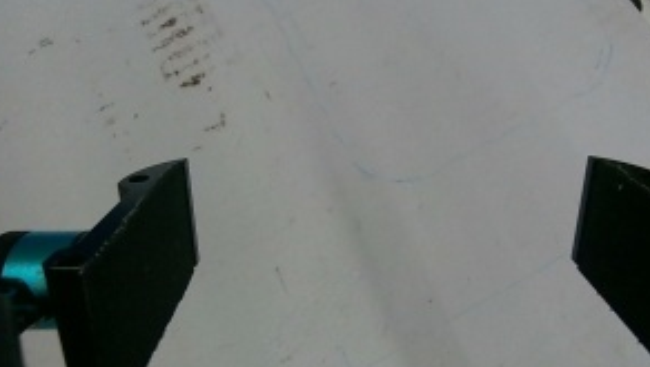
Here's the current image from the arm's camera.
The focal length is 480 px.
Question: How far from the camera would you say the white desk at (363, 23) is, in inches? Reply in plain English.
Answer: The z-distance from the camera to the white desk at (363, 23) is 11.6 inches.

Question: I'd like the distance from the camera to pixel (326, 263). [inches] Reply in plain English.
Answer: From the viewpoint of this photo, pixel (326, 263) is 10.2 inches away.

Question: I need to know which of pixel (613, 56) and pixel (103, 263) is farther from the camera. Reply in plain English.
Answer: Depth comparison of pixel (613, 56) and pixel (103, 263): the farther is pixel (613, 56).

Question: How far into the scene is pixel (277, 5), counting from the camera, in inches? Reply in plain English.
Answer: Pixel (277, 5) sits 11.9 inches from the camera.

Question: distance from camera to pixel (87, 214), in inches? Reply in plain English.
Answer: The photo places pixel (87, 214) at a depth of 10.8 inches.

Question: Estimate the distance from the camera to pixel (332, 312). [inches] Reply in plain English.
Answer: In camera coordinates, pixel (332, 312) has a depth of 10.0 inches.

